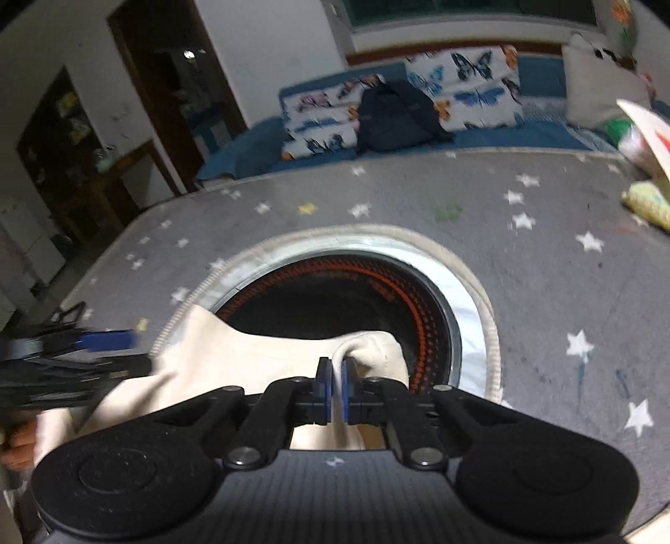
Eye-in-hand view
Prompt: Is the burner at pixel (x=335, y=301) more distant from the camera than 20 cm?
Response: Yes.

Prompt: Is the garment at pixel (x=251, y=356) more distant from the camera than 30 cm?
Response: No.

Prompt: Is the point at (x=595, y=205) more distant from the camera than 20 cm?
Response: Yes.

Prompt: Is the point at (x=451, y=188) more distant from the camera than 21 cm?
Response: Yes.

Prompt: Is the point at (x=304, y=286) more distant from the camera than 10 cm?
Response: Yes.

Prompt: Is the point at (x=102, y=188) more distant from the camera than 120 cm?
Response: Yes.

